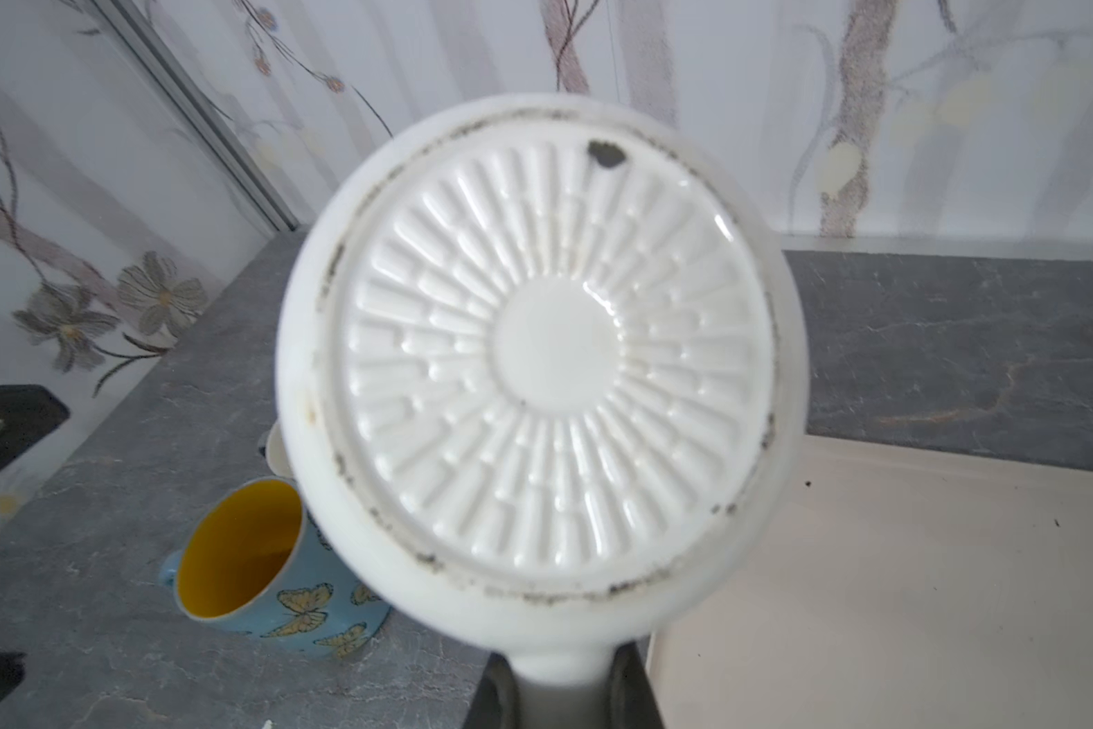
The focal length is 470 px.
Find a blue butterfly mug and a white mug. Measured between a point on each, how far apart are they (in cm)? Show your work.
Blue butterfly mug: at (307, 610), depth ≈ 28.8 cm
White mug: at (546, 367), depth ≈ 7.6 cm
Offset across the image ≈ 20.3 cm
Depth offset = 28.8 - 7.6 = 21.2 cm
Total distance = √(offset across the image² + depth offset²) = √(20.3² + 21.2²) = 29.4 cm
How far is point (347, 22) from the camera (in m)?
0.51
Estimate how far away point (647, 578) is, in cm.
6.9
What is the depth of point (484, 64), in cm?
48.9
